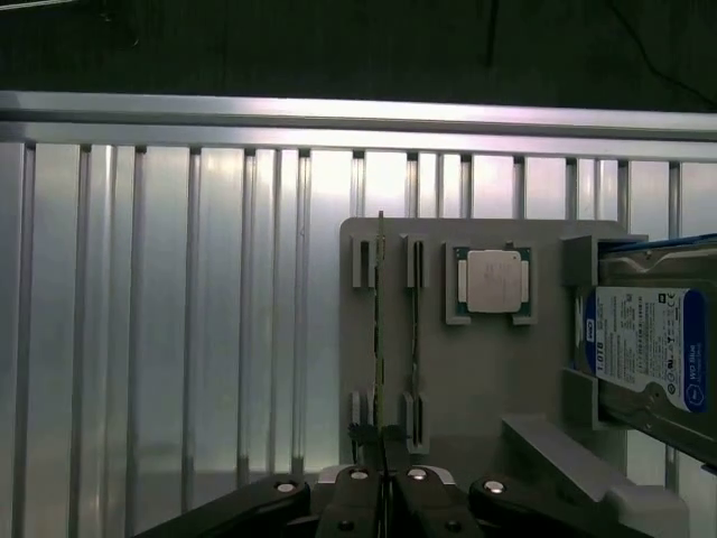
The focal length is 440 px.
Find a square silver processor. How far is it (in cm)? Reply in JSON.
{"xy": [494, 269], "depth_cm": 30.4}
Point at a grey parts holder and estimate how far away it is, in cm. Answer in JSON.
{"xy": [491, 367], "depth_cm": 31.6}
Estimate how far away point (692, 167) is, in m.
0.332
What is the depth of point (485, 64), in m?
1.195
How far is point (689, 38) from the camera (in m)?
1.235
